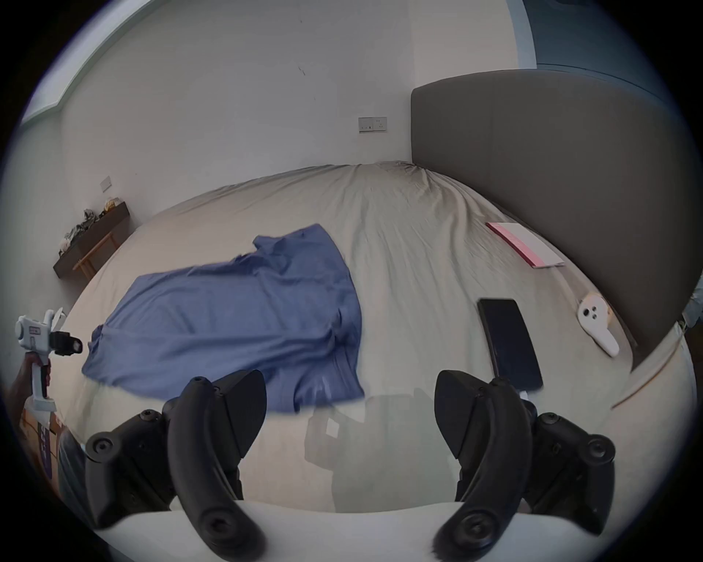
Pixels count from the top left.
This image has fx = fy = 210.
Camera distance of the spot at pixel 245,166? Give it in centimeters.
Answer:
108.3 cm
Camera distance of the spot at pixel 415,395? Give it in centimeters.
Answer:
20.8 cm
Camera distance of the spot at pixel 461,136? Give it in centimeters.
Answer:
64.1 cm
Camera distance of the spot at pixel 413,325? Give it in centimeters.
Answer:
28.0 cm
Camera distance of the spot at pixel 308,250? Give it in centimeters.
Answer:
42.5 cm
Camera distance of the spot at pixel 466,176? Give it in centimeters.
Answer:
70.9 cm
